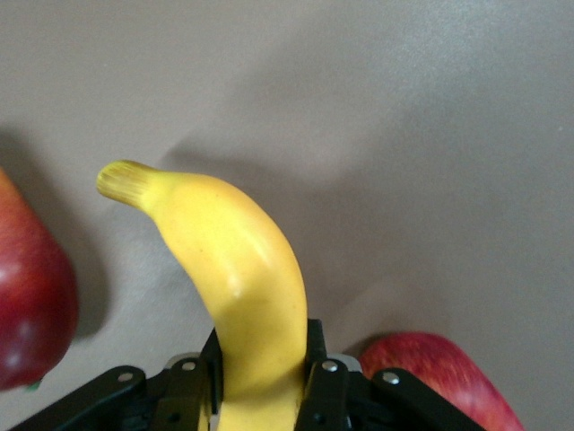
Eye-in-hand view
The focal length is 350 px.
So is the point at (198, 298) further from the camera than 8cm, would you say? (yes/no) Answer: Yes
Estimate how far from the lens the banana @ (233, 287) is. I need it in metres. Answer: Around 0.124m
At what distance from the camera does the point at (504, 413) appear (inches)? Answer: Around 5.7in
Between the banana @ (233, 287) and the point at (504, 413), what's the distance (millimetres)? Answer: Around 125mm
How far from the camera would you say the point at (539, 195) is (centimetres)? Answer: Around 18.6cm
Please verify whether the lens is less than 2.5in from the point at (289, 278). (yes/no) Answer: No
